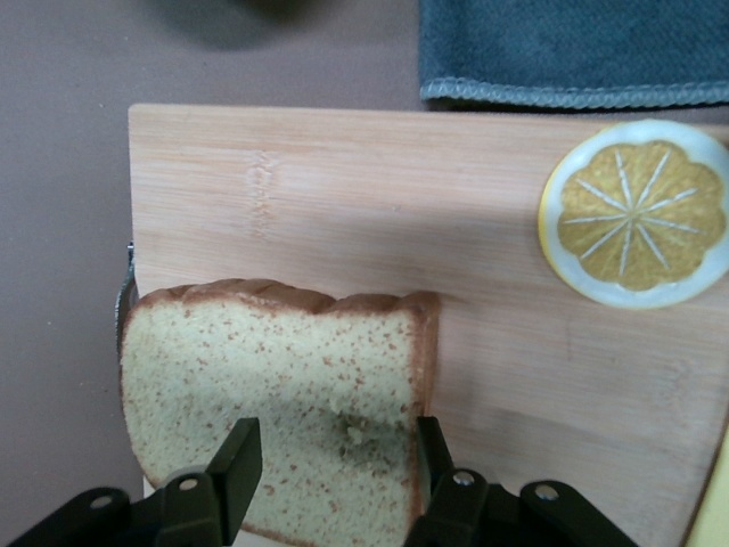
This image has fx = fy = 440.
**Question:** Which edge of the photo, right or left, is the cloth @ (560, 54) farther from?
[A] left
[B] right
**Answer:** A

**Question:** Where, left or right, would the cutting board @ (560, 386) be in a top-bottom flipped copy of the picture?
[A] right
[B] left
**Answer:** A

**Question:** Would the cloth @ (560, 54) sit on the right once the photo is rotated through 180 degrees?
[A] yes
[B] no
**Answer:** B

